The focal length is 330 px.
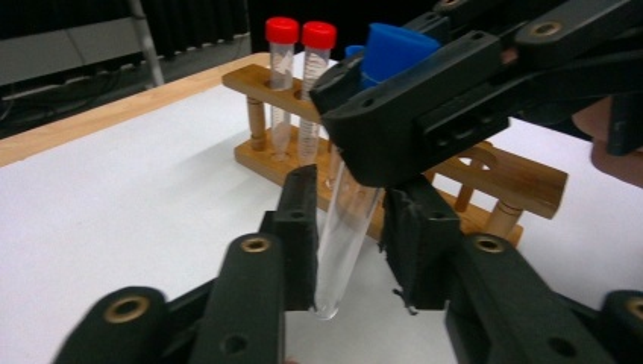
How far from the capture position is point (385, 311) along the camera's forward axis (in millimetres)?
204

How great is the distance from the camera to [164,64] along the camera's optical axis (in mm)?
2039

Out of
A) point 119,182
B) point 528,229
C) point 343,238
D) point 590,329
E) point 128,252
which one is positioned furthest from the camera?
point 119,182

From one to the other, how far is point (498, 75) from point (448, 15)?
4.1 cm

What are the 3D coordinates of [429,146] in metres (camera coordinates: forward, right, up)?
(0.078, 0.025, 0.009)

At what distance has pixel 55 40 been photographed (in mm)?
1312

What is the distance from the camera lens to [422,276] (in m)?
0.076

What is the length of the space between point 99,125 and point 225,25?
7.291 feet

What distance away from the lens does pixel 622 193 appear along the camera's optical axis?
0.985ft

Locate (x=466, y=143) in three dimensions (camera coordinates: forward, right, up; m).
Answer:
(0.080, 0.035, 0.010)

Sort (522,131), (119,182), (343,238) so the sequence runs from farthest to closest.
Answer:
(522,131) > (119,182) > (343,238)

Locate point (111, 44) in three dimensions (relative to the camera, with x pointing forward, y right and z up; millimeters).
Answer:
(1473, -948, 623)

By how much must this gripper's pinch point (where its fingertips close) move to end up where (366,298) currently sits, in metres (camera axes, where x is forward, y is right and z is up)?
(0.097, 0.019, -0.066)

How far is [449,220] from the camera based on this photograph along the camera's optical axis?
0.070 m

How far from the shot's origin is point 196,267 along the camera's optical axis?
0.223 meters

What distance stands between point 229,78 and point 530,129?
1.113 ft

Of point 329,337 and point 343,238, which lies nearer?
point 343,238

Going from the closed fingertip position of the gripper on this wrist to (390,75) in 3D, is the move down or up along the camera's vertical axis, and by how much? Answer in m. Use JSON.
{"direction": "up", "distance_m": 0.036}

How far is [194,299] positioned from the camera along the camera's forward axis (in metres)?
0.069

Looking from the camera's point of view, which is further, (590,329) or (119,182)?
(119,182)

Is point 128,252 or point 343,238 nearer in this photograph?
point 343,238

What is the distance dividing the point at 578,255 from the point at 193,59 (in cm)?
227.7

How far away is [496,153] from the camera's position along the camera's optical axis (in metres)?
0.189

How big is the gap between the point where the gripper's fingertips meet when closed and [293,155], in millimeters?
194

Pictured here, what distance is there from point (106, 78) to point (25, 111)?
444 millimetres

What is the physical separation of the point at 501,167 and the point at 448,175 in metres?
0.029

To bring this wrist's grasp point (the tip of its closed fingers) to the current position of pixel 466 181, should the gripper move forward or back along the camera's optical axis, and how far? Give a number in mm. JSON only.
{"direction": "forward", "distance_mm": 64}
